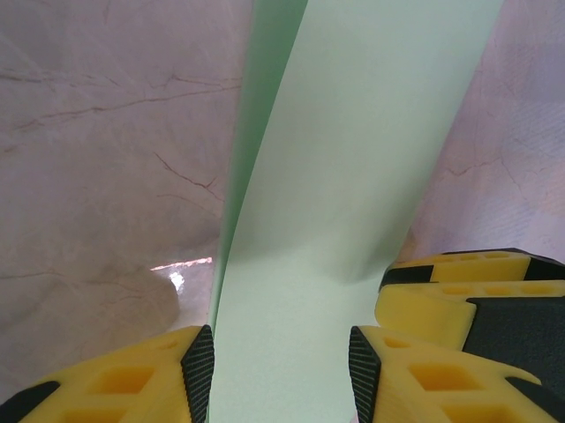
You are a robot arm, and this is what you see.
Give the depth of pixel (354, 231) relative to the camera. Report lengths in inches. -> around 5.4 inches
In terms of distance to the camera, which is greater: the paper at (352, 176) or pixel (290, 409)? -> pixel (290, 409)
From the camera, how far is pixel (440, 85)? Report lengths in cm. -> around 14.0 centimeters
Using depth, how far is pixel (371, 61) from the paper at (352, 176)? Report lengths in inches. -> around 1.5 inches
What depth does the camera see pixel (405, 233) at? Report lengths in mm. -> around 164 millimeters
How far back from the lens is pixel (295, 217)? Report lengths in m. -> around 0.113 meters
